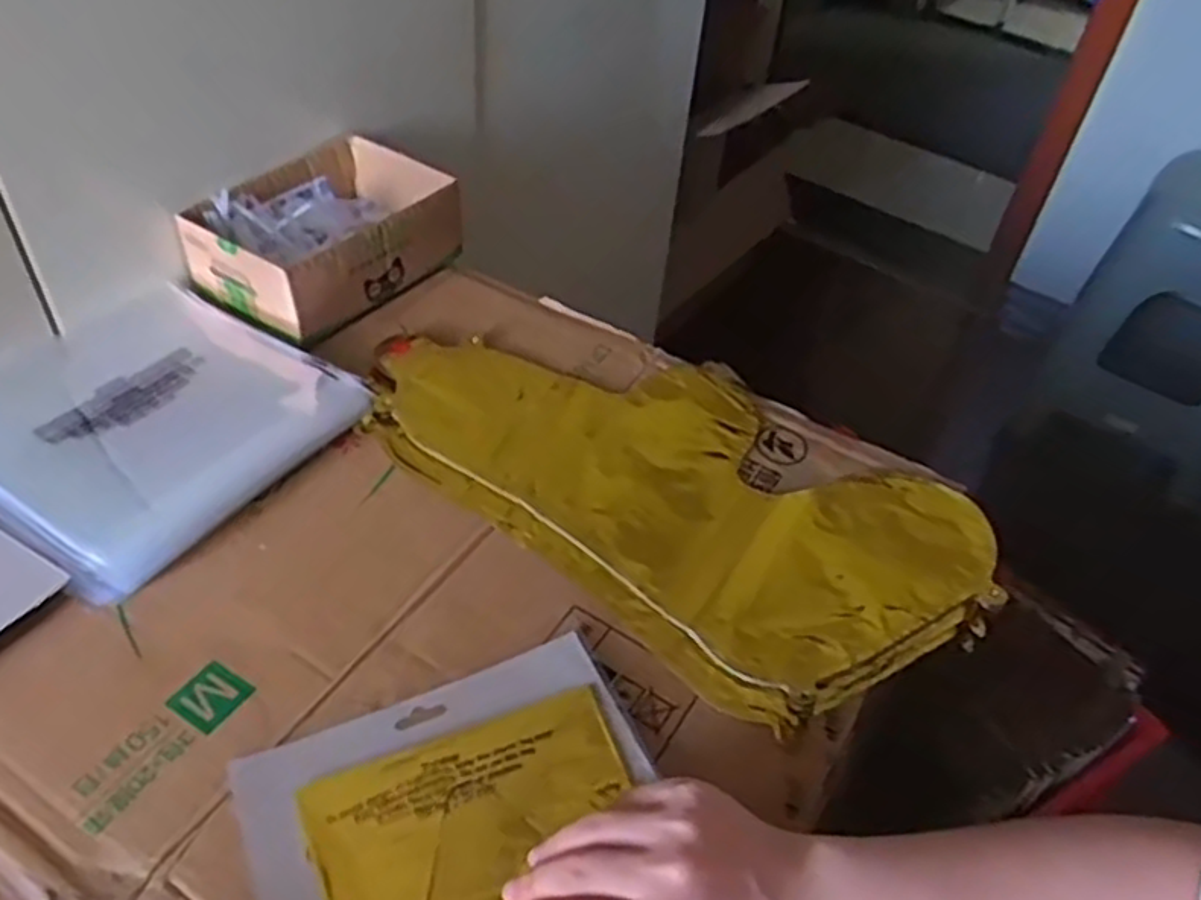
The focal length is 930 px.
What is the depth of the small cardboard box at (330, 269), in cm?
73.9
